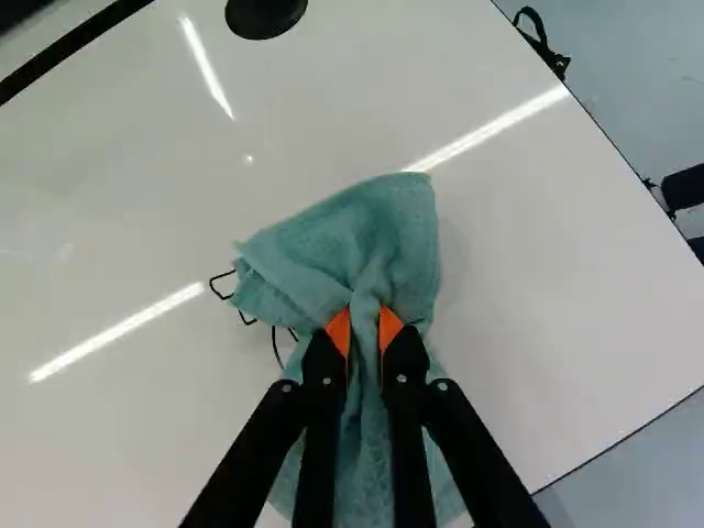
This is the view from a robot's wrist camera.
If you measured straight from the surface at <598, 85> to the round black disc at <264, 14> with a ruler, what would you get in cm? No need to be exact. 141
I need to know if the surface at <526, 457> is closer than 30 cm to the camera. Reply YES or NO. YES
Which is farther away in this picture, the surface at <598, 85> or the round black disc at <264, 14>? surface at <598, 85>
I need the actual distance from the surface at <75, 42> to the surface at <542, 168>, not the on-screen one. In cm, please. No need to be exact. 53
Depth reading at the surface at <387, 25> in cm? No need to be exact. 25
